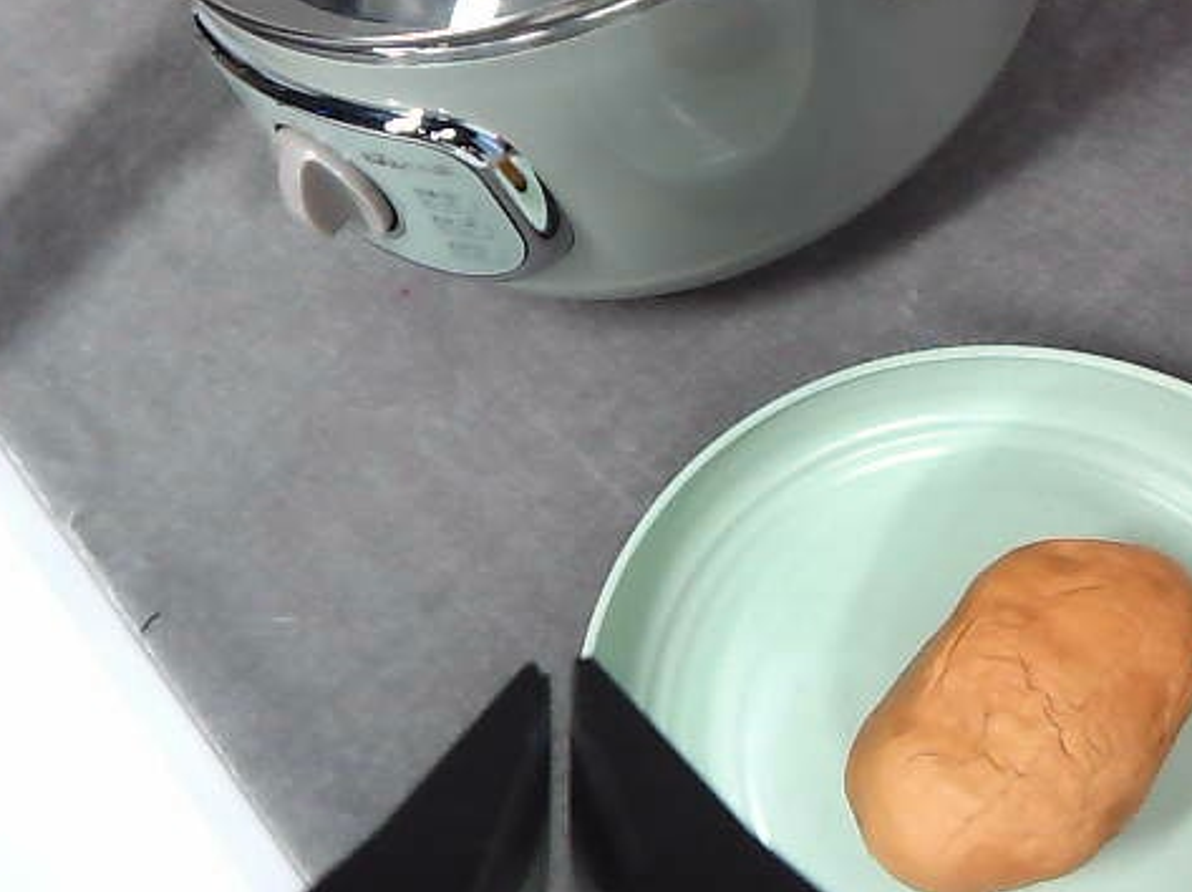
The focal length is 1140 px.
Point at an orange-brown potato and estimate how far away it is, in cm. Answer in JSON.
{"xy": [1031, 711], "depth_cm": 23.3}
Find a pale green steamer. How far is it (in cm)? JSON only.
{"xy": [686, 102], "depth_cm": 26.1}
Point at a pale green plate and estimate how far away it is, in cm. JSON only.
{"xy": [837, 558], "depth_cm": 30.9}
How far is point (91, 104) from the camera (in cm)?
48.8
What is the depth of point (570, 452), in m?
0.354
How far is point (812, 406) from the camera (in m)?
0.308
